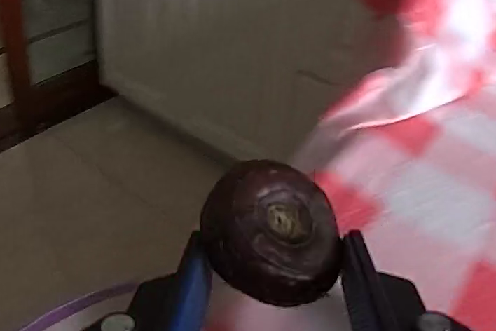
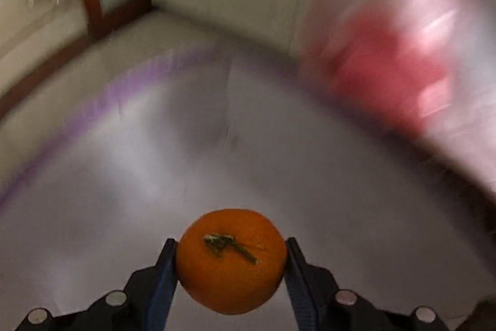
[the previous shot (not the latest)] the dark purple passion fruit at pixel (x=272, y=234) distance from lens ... 10.7 cm
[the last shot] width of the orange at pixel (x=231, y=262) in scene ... 4.1 cm
